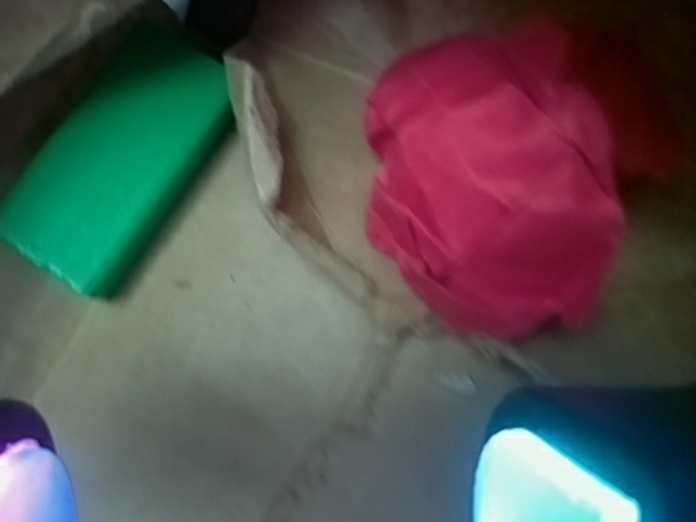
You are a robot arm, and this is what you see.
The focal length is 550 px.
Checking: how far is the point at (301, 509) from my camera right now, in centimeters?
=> 11.4 centimeters
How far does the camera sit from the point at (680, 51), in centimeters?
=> 12.3 centimeters
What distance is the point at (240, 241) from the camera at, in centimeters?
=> 12.9 centimeters
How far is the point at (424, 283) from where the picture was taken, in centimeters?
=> 10.7 centimeters
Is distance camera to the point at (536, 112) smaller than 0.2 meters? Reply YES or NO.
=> YES
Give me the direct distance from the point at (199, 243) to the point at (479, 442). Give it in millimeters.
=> 75 millimeters
